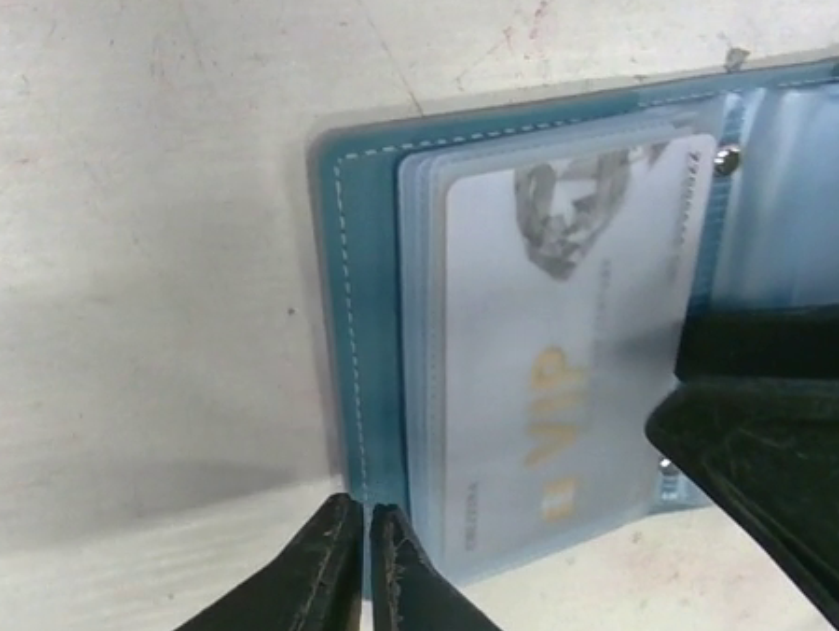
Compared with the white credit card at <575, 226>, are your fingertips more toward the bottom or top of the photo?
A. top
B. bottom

B

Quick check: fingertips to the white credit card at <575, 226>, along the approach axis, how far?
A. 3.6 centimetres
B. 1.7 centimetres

A

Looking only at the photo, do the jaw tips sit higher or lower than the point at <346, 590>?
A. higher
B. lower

A

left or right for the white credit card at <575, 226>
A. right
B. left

A

